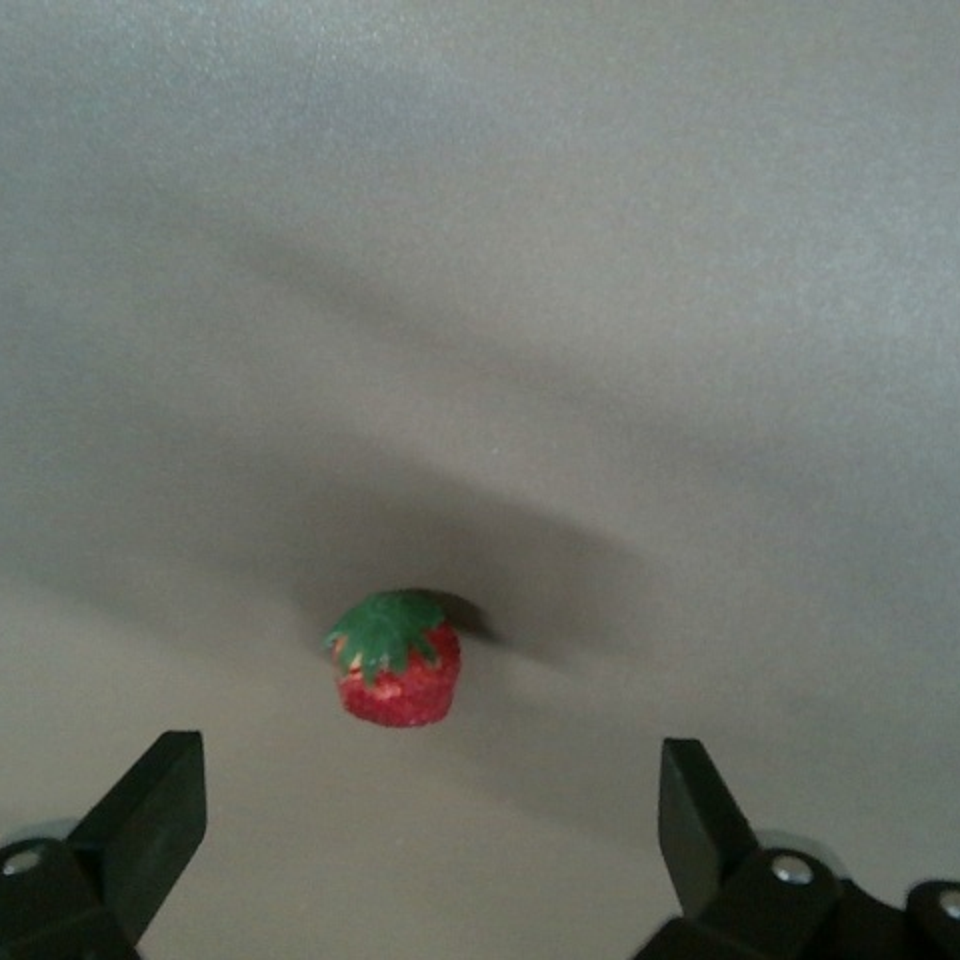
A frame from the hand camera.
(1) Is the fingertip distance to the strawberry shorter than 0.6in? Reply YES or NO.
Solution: NO
